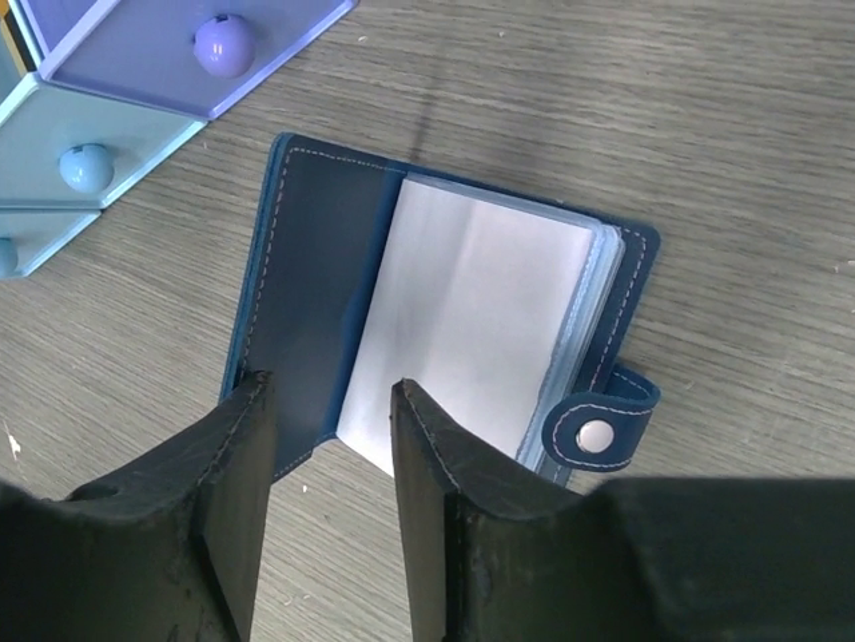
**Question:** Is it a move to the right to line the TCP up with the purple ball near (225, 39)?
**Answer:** no

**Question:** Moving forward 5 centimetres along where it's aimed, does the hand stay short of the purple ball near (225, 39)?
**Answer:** yes

